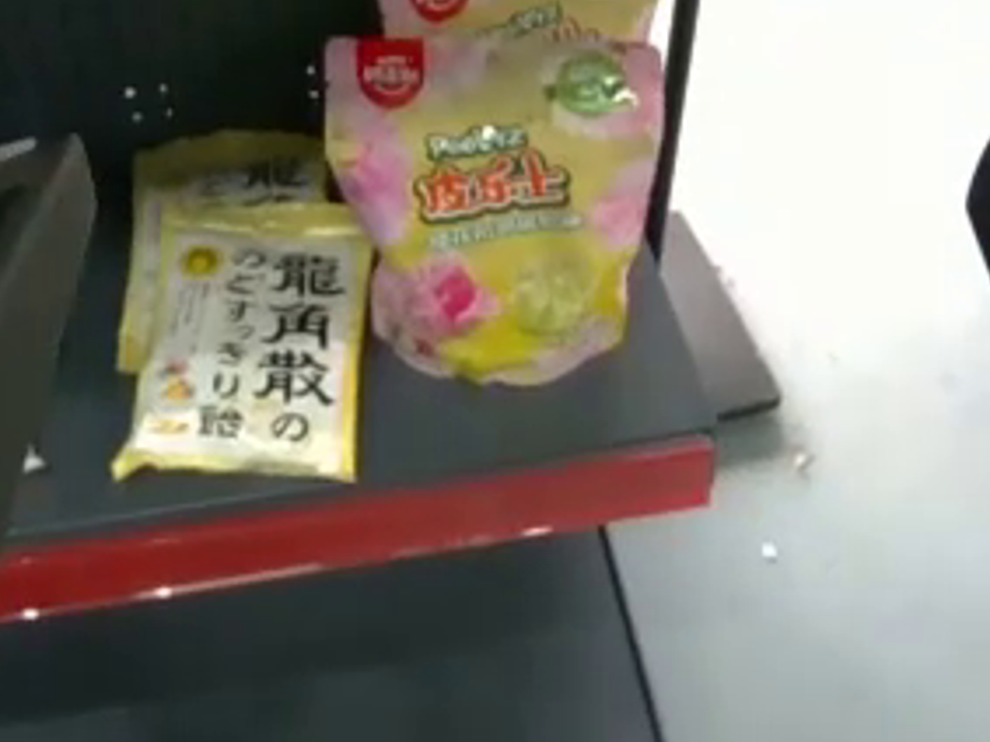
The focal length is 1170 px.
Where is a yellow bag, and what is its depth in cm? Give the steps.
Position in the image: (250, 379)
Edges: (154, 335), (357, 351)
Apparent span = sqrt((357 - 154)^2 + (351 - 335)^2) = 204 px
Physical span: about 11.6 cm
Depth = focal length * physical span / apparent span = 1170 * 11.6 / 204 = 66.5 cm
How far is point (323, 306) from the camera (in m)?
0.686
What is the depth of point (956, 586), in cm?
120.5
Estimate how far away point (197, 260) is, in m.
0.705
